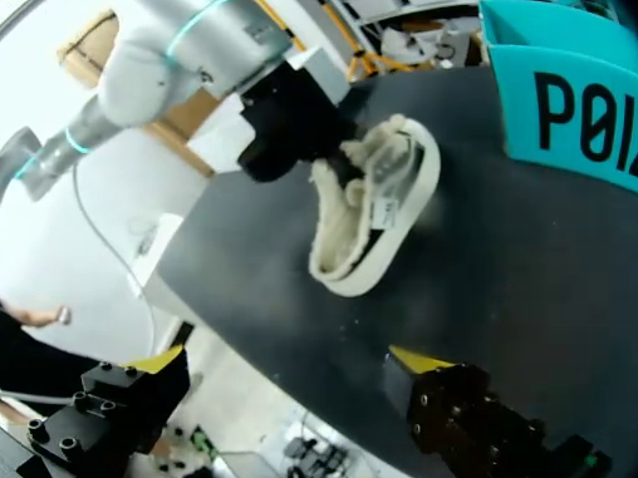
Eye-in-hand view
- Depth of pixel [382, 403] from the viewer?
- approximately 0.210m
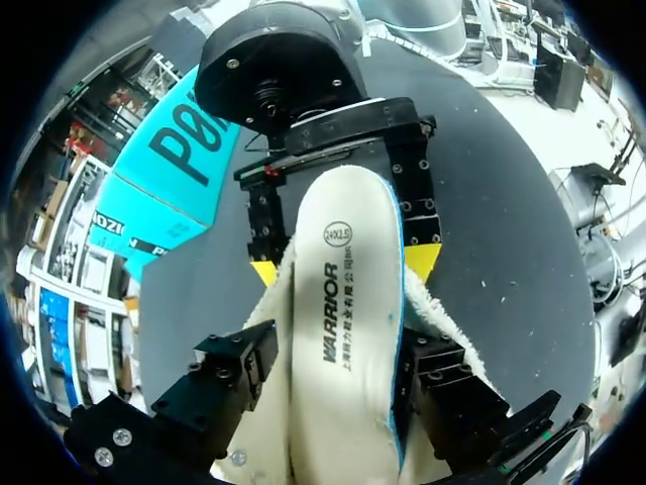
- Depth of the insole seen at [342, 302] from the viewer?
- approximately 0.098m
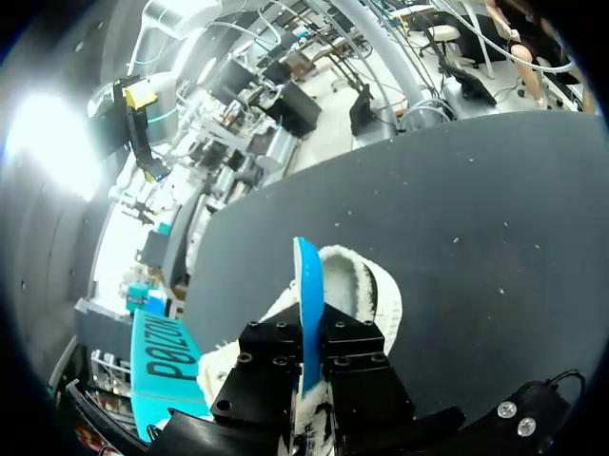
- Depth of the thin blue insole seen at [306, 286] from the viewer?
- approximately 0.098m
